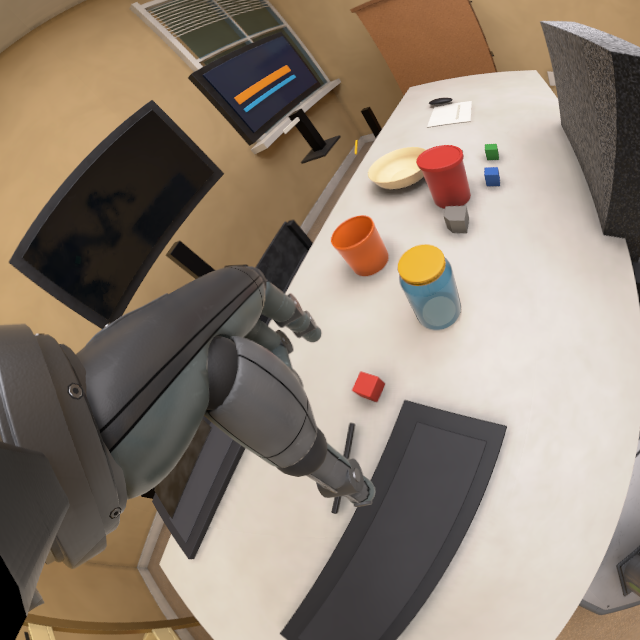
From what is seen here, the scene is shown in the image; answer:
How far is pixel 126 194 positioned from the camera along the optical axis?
0.56 metres

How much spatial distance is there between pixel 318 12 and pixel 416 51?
4.363ft

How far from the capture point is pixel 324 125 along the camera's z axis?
2.20 metres

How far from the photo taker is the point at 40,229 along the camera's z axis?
1.293ft

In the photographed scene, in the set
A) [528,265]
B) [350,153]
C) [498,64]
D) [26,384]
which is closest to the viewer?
[26,384]

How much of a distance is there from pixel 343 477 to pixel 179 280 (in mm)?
1645

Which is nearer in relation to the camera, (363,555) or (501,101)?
(363,555)

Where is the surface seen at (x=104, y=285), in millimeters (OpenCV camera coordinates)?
(-552, -88, 556)

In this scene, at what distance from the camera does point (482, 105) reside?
0.67 metres

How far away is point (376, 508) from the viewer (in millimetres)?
302

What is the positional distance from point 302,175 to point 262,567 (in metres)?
2.42

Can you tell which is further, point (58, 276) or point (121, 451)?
point (58, 276)

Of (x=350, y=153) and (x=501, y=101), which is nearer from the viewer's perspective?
(x=501, y=101)

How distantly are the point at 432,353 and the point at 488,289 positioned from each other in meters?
0.14

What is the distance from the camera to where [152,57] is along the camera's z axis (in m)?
0.95

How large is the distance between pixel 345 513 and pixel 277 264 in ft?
2.85

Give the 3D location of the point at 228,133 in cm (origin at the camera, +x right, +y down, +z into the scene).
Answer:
(-63.0, -128.4, 153.5)

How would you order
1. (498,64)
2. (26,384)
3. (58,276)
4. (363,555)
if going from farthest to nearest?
(498,64)
(58,276)
(363,555)
(26,384)

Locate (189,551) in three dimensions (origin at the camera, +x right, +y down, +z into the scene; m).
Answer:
(-0.273, 0.485, 0.390)

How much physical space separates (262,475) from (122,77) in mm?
2071

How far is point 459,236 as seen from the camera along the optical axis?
0.47 meters

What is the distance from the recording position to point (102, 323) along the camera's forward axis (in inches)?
22.40

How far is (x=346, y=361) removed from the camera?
0.47m
